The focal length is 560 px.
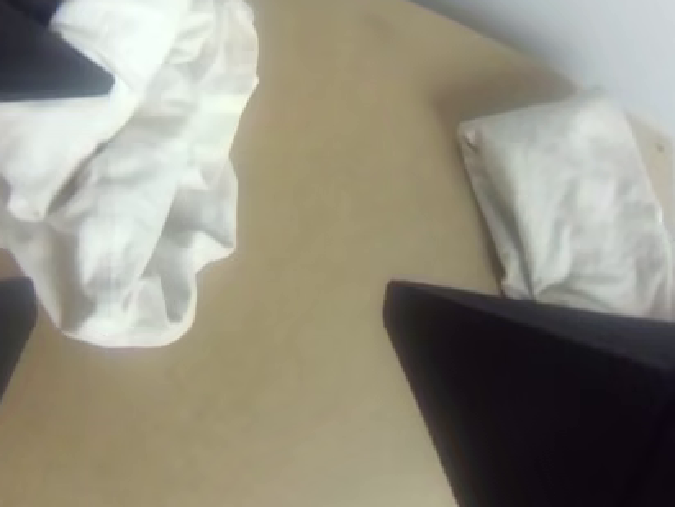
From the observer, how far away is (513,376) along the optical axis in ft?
0.248

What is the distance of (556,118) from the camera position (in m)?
0.385

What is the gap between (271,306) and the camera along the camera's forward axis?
1.093 feet

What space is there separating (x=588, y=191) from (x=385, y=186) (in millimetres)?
149

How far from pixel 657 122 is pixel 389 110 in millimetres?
433

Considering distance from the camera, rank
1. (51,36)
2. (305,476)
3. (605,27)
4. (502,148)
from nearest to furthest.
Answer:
1. (51,36)
2. (305,476)
3. (502,148)
4. (605,27)

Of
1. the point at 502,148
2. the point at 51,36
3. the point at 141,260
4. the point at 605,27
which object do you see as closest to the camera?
the point at 51,36

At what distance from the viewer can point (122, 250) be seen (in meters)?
0.253

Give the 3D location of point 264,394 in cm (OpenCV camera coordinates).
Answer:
(-3.9, 8.2, 31.8)

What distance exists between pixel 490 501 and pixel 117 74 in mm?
235

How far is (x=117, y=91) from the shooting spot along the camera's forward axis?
0.240m

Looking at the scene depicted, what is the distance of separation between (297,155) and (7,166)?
0.190 m

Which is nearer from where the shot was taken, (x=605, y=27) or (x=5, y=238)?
(x=5, y=238)

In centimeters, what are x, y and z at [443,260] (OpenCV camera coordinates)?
(7.0, 0.6, 37.2)

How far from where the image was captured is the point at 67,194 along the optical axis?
9.66 inches

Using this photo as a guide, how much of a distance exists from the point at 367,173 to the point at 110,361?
0.665 feet

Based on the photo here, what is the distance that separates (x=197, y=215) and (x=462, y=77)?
241mm

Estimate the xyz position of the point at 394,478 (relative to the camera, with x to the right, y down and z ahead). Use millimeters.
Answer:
(39, 136, 323)

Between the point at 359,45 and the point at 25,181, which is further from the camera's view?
the point at 359,45

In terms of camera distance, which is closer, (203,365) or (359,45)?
(203,365)

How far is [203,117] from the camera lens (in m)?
0.308

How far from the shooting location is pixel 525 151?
369 millimetres

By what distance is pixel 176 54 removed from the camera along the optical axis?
0.956 feet
